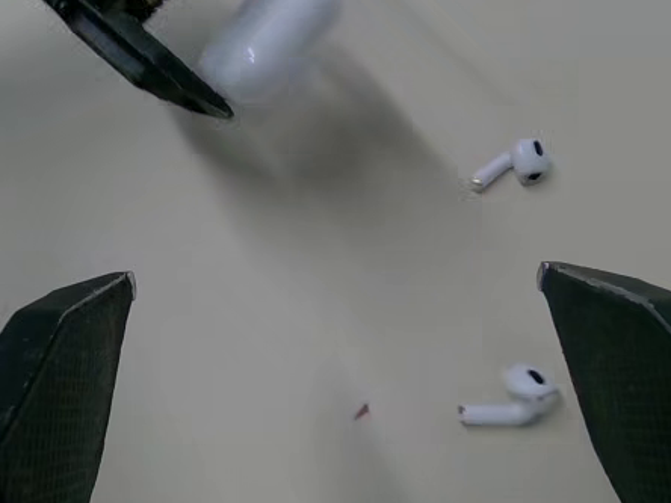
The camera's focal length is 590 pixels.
measured depth of point (481, 455) (inches): 7.3
point (643, 376) depth estimate (inches): 3.0
point (568, 206) z-depth (inches): 9.0
relative depth point (334, 64) wrt point (50, 396) (inches): 8.8
point (92, 464) camera range (inches): 3.2
point (244, 237) depth (inches): 9.8
